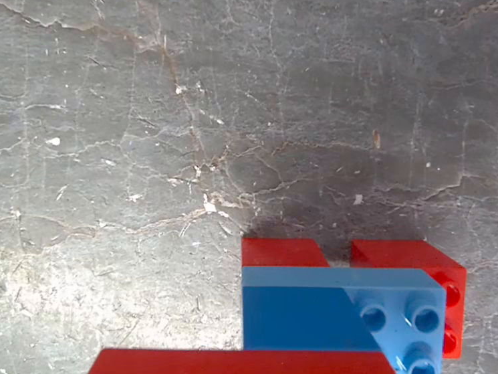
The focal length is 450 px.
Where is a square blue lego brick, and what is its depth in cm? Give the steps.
Location: (398, 298)
Edge pixels: (244, 325), (442, 330)
Apparent size = sqrt((442 - 244)^2 + (330 - 325)^2) = 198 px
Actual size ≈ 6.3 cm
Depth = focal length * actual size / apparent size = 450 * 6.3 / 198 = 14.3 cm
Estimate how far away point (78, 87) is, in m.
0.19
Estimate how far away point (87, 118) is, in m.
0.19
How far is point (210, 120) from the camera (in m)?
0.19
